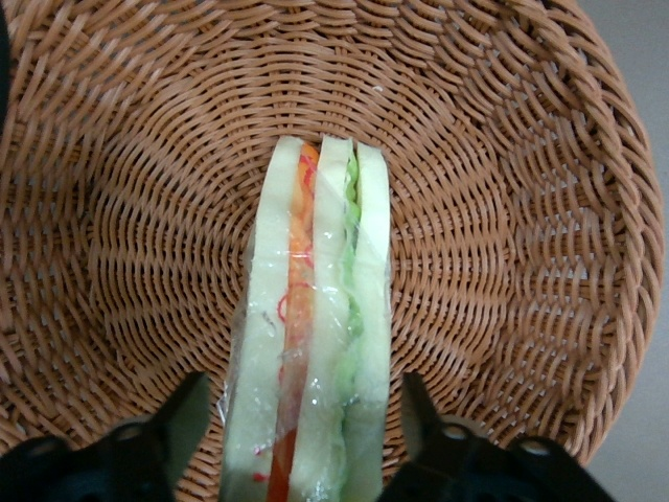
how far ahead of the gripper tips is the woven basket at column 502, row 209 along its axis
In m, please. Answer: 0.041 metres.
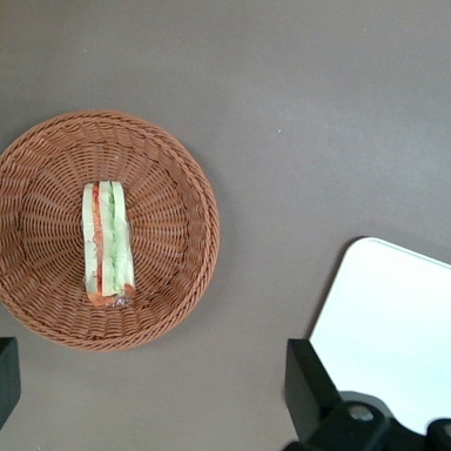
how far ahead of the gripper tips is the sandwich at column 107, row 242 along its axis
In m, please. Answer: 0.342 metres.
